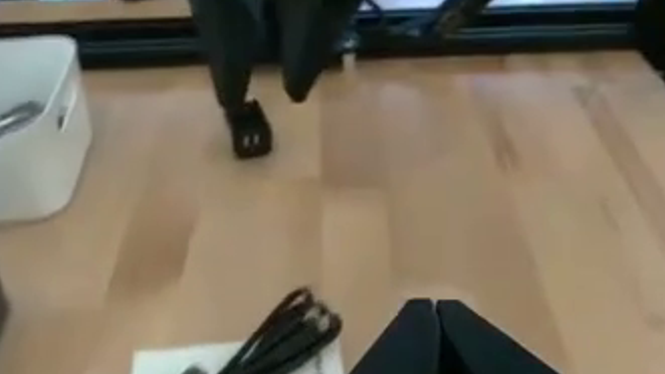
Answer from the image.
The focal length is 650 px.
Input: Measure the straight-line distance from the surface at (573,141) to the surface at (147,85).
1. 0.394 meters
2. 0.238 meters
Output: 1.
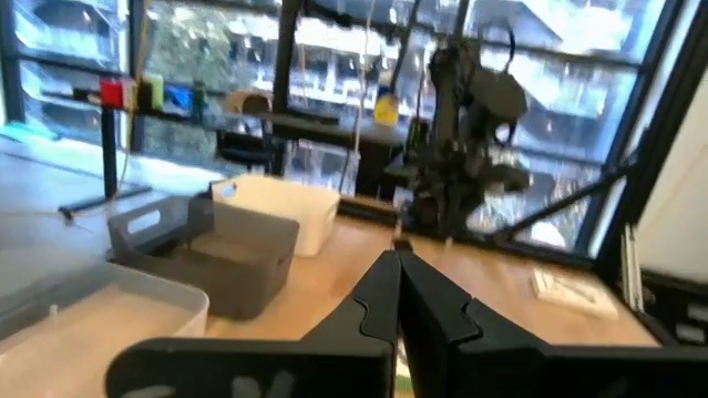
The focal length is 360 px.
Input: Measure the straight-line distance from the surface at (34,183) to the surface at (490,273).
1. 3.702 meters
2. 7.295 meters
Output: 1.
